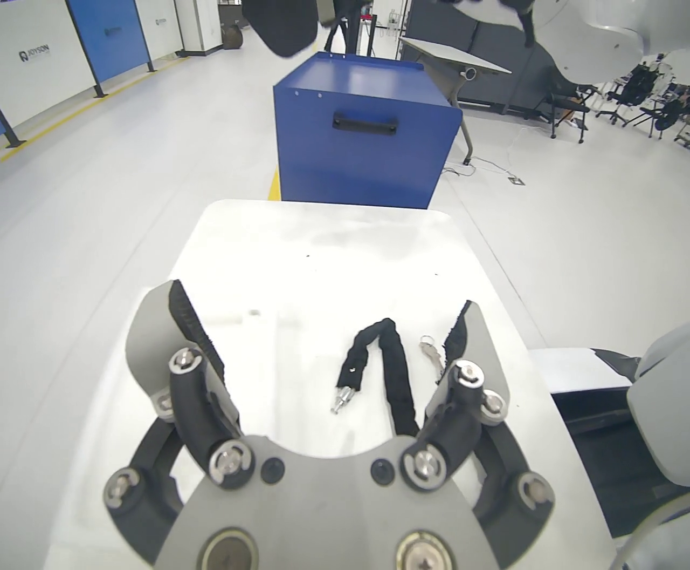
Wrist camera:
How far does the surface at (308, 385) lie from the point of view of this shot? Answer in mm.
340 millimeters from the camera.
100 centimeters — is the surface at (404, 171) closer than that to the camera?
Yes
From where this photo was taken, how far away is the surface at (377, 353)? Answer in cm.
Its depth is about 37.9 centimeters.
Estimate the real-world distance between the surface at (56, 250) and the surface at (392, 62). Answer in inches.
Roughly 71.9 inches in a straight line.
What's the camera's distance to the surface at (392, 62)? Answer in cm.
It's roughly 91.6 centimeters from the lens.
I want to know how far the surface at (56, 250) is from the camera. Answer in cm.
Somewhere near 126.4 centimeters.
